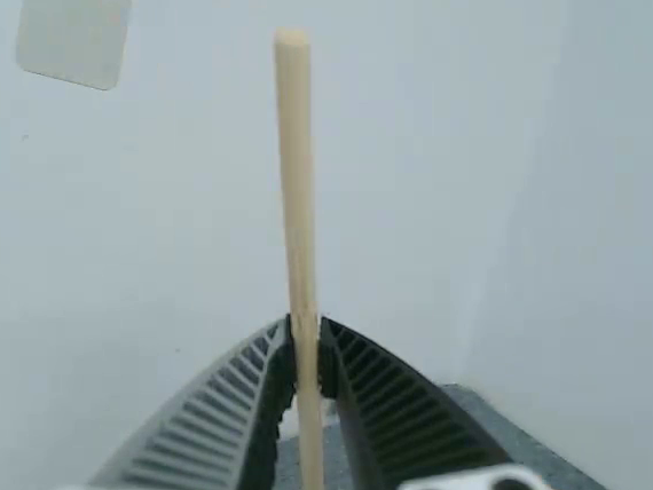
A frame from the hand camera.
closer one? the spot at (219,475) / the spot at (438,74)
spot at (219,475)
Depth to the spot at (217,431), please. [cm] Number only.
9.0
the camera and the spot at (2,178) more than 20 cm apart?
yes
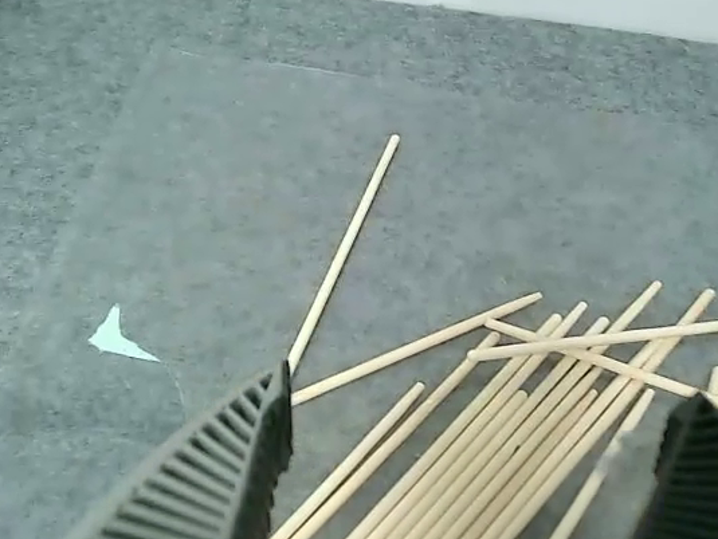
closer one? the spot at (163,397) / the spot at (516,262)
spot at (163,397)
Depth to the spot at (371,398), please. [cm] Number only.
26.1
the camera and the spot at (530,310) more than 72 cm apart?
no
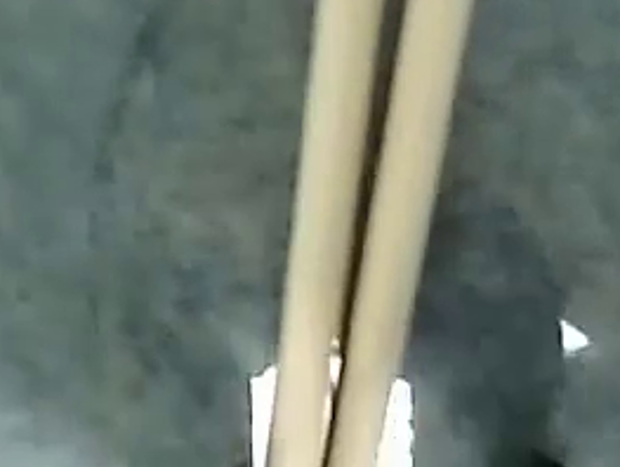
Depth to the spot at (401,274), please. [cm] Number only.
11.7
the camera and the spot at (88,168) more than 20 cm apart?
no
